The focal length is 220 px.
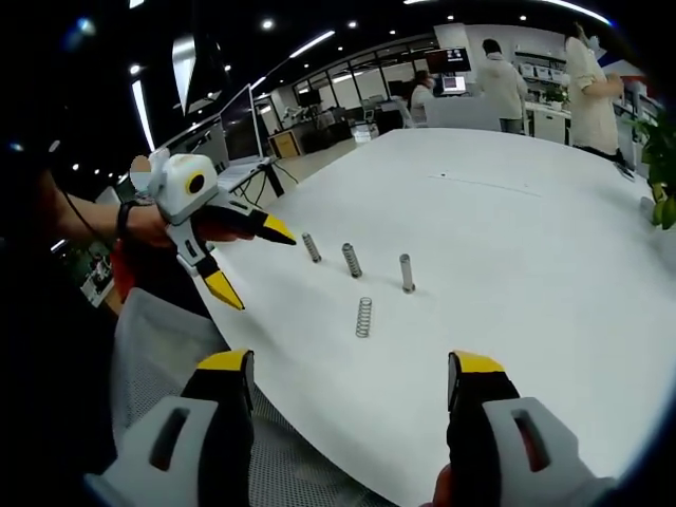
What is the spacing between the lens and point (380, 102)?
4321mm

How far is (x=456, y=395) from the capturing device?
61mm

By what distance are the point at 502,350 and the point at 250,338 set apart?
33.7 cm

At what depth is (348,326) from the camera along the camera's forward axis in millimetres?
275

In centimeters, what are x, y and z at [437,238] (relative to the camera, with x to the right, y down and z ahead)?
(15.0, -3.3, 34.6)

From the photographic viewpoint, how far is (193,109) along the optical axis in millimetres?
3549

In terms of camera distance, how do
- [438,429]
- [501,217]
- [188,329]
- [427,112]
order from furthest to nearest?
[427,112] → [501,217] → [188,329] → [438,429]

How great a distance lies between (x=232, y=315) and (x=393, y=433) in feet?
1.050

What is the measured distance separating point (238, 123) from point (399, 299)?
69.9cm

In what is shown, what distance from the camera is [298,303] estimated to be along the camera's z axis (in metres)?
0.331

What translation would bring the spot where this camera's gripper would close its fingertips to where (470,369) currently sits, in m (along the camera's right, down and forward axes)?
(0.042, -0.020, -0.059)

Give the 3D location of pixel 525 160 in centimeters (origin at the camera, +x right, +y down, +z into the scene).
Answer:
(55.0, -30.3, 47.3)

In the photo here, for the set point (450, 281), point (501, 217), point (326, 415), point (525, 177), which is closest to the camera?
point (326, 415)

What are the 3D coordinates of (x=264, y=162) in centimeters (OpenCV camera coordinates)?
(-23.3, -27.3, 56.2)

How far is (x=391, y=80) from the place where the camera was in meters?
4.385

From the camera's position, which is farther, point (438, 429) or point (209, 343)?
point (209, 343)

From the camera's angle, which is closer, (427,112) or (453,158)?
(453,158)

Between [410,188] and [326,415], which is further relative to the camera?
[410,188]

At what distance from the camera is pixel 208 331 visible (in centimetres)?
33.7

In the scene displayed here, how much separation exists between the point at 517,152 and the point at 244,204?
0.805 meters

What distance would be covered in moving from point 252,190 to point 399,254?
142.80 inches

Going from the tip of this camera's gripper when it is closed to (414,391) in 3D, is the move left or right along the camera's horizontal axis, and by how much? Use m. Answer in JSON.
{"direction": "right", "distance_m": 0.064}

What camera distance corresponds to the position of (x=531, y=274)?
23.2 centimetres

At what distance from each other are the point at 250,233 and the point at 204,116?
650.6 centimetres

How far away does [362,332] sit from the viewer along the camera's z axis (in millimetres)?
262

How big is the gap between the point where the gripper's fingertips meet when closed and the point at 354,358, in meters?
0.125

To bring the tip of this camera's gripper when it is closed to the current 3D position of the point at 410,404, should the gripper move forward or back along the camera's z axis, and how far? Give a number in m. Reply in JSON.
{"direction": "forward", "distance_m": 0.056}
